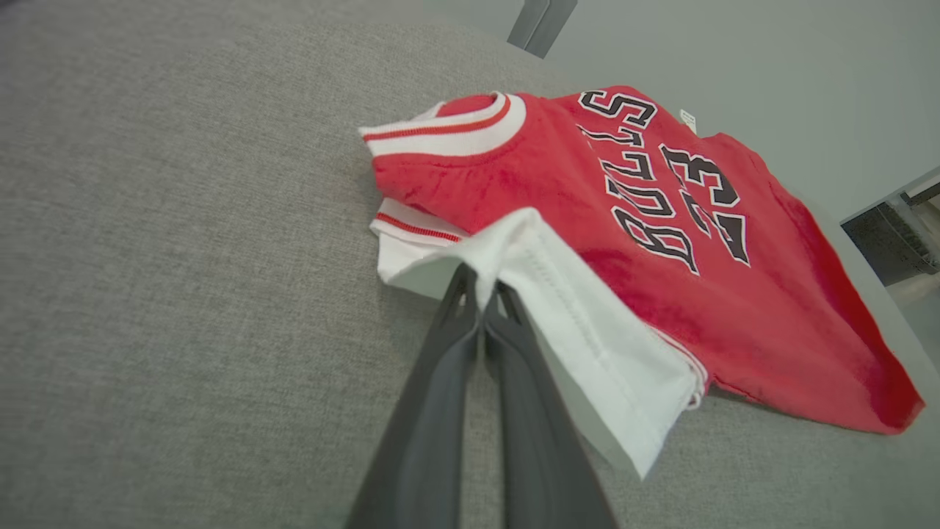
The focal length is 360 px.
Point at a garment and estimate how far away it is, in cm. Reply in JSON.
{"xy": [628, 375], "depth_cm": 12.4}
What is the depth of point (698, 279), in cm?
19.2
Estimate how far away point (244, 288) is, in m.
0.127
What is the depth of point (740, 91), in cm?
66.5
